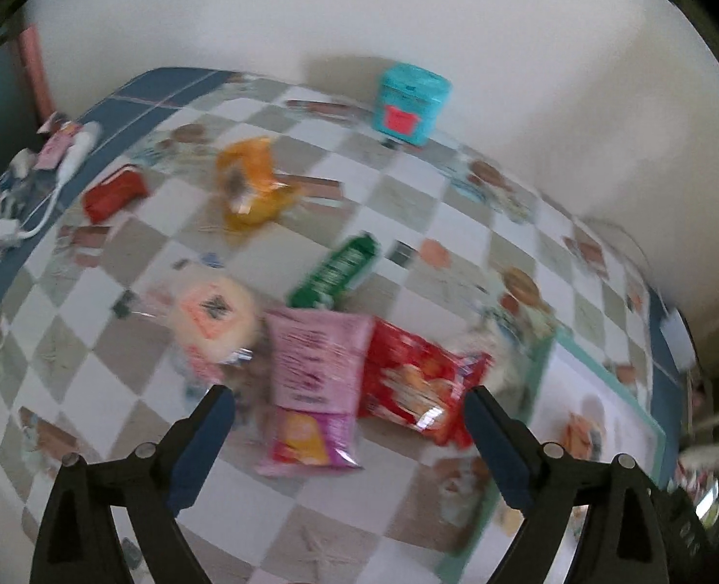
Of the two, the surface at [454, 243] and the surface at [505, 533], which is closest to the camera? the surface at [505, 533]
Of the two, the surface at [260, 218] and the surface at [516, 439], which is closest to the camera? the surface at [516, 439]
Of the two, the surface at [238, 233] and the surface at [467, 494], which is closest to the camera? the surface at [467, 494]
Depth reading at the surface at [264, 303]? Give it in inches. 8.5 in
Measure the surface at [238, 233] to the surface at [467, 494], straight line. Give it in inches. 11.1 in
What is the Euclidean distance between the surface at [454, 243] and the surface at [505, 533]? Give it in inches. 10.7 in
